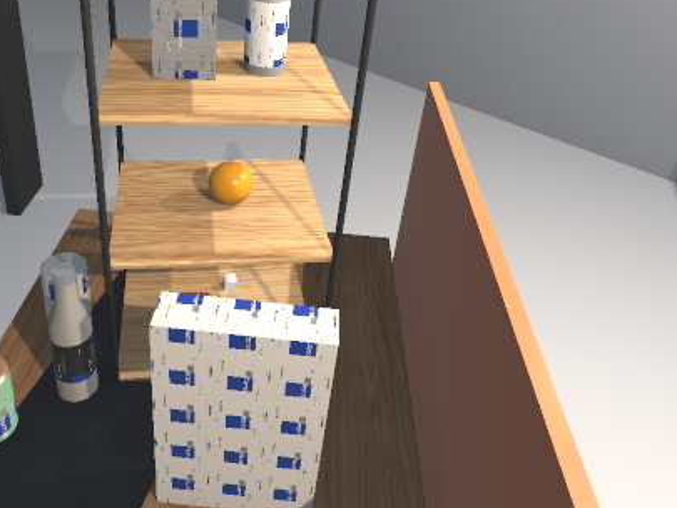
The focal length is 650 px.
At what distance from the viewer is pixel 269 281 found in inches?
48.92

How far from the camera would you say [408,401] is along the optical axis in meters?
1.073

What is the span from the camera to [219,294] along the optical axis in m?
1.195

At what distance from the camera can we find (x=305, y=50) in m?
1.005

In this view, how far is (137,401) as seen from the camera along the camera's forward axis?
0.998 metres

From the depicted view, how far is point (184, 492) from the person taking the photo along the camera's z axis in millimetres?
869

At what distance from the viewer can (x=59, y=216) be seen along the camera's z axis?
2.343 metres

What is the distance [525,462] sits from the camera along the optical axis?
645mm

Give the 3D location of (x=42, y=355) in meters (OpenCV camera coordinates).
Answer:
(-0.482, 0.160, 1.040)

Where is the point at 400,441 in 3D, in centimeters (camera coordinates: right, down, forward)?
(8.6, 27.2, 101.2)

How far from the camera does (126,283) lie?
3.892 ft
